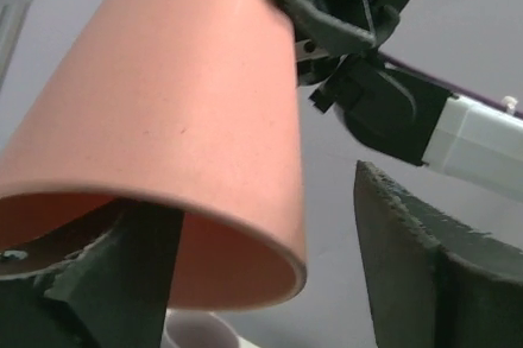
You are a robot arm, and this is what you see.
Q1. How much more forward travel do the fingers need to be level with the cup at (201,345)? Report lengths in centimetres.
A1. 5.0 cm

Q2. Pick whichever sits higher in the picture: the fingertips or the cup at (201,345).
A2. the fingertips

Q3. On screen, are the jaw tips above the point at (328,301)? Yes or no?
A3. yes

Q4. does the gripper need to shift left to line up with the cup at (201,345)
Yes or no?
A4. yes

